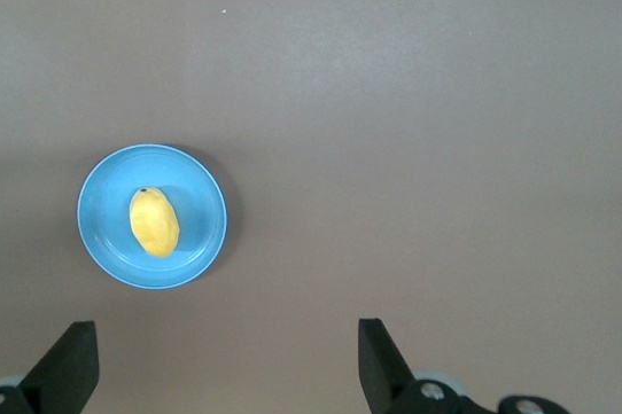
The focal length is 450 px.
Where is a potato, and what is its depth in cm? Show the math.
Location: (154, 220)
Edges: (138, 191), (169, 253)
Size in pixels = √((169 - 138)² + (253 - 191)²) = 69 px
Real size ≈ 8.7 cm
Distance from the camera = focal length × real size / size in pixels = 450 × 8.7 / 69 = 56.7 cm
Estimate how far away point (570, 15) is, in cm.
55.0
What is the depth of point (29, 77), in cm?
57.8
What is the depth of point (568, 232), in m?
0.593
